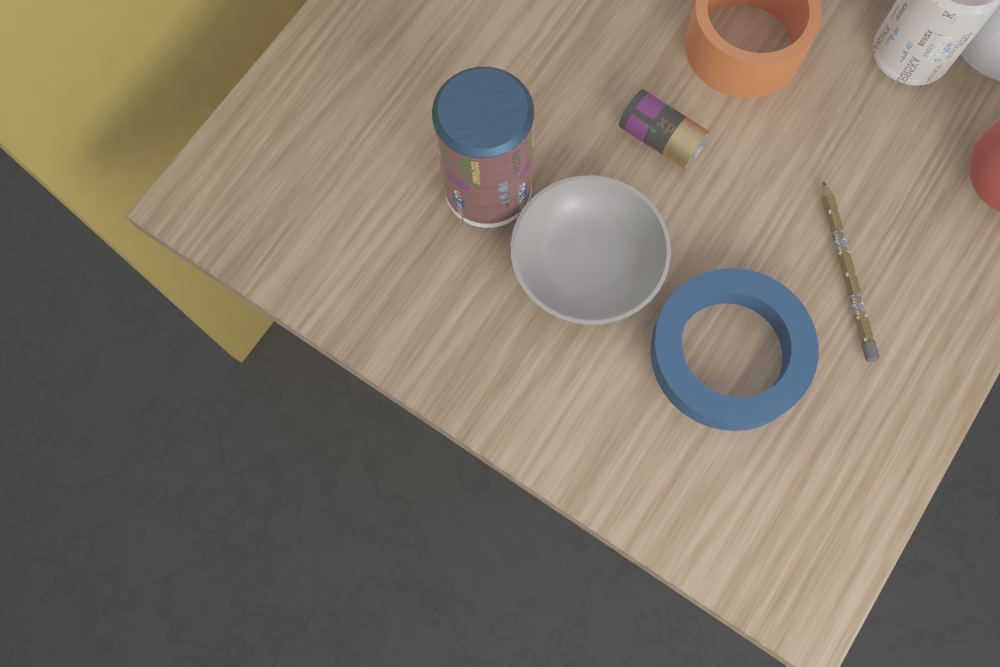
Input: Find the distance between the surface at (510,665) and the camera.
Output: approximately 120.2 centimetres
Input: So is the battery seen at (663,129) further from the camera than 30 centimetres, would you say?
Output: yes
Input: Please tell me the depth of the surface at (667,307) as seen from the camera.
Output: approximately 66.5 centimetres
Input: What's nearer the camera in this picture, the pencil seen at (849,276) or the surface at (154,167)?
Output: the pencil seen at (849,276)
